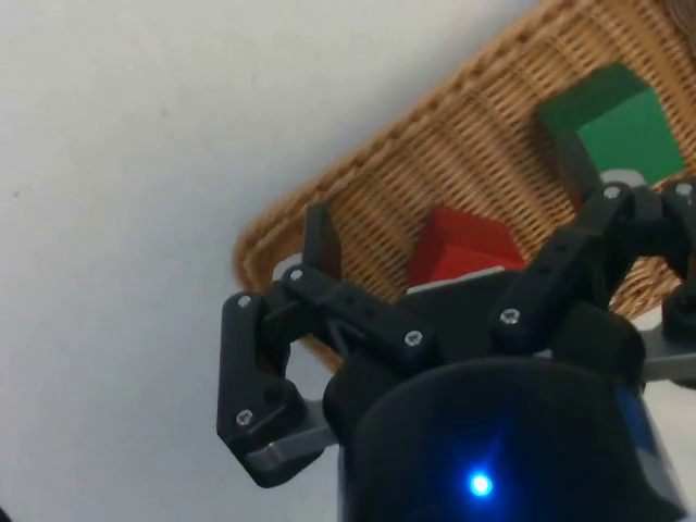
Question: Depth of the spot at (384, 271) from the viewer?
Answer: Depth: 42.8 centimetres.

Question: Depth of the spot at (104, 266) from the viewer?
Answer: Depth: 44.6 centimetres.

Question: Depth of the spot at (312, 385) from the viewer?
Answer: Depth: 50.1 centimetres.

Question: Depth of the spot at (152, 303) from the viewer?
Answer: Depth: 46.2 centimetres.

